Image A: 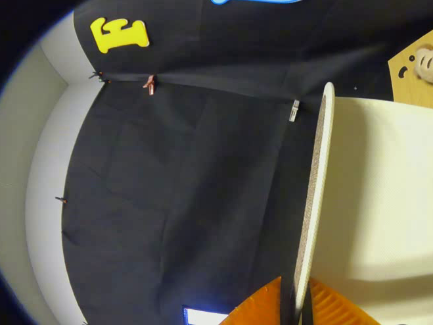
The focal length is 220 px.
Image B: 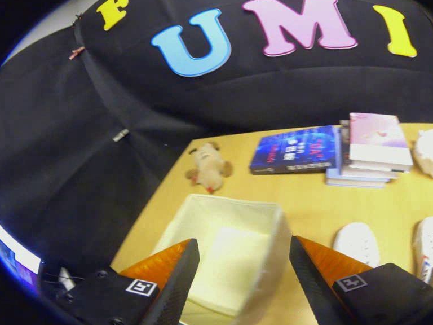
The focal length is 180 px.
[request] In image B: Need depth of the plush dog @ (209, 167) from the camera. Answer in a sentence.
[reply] It's roughly 24.6 inches from the lens.
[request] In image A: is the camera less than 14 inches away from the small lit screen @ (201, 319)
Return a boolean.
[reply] false
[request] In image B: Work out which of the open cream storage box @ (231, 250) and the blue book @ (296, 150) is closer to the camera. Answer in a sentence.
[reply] I'd say the open cream storage box.
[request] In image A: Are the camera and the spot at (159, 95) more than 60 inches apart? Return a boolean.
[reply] false
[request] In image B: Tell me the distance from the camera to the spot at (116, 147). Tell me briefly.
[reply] Roughly 38.2 inches.
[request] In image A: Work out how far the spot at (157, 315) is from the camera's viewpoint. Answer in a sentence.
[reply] It's 27.1 inches away.
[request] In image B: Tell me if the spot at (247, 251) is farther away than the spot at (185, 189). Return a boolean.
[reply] false
